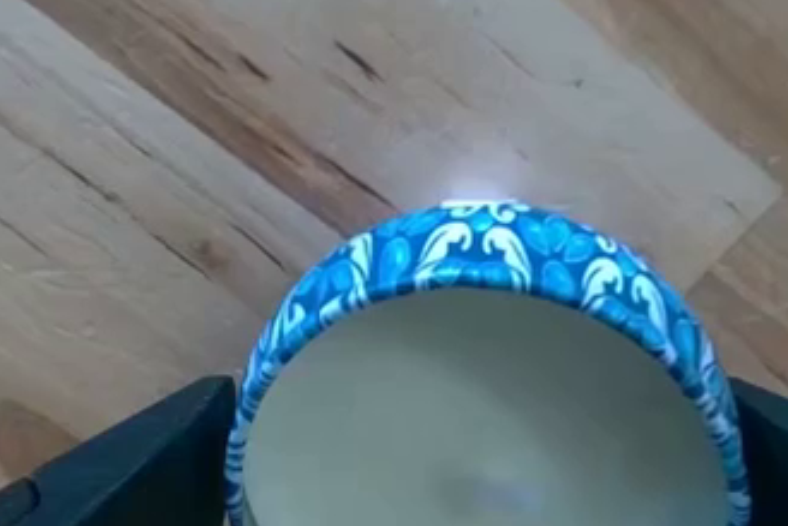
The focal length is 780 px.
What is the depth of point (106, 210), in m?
0.120
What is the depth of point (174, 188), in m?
0.117
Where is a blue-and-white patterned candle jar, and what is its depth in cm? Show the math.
Pixel: (488, 495)
Edge pixels: (229, 451), (738, 451)
Span in pixels = 738 - 229 = 509 px
Real span ≈ 5.7 cm
Distance from the camera = focal length × real span / span in pixels = 780 × 5.7 / 509 = 8.7 cm
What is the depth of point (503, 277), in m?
0.079
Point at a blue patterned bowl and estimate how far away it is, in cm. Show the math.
Pixel: (510, 248)
Edge pixels: (229, 451), (738, 451)
Span in pixels = 738 - 229 = 509 px
Real span ≈ 5.7 cm
Distance from the camera = focal length × real span / span in pixels = 780 × 5.7 / 509 = 8.7 cm
